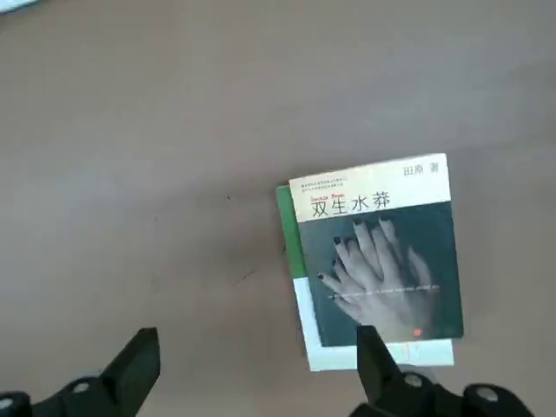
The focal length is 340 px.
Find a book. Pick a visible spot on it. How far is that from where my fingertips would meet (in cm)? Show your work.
Where the fingertips would meet: pixel (260, 327), depth: about 15.6 cm
Book: pixel (394, 200), depth: about 36.1 cm
Ahead = object depth - fingertip depth = 36.1 - 15.6 = 20.5 cm
Right of the fingertips: about 13.3 cm
Down from the fingertips: about -6.5 cm
Total distance = sqrt(ahead^2 + right^2 + down^2) = sqrt(20.5^2 + 13.3^2 + (-6.5)^2) = 25.3 cm
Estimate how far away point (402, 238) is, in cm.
36.8
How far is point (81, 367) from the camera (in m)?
0.54
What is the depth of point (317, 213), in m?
0.38
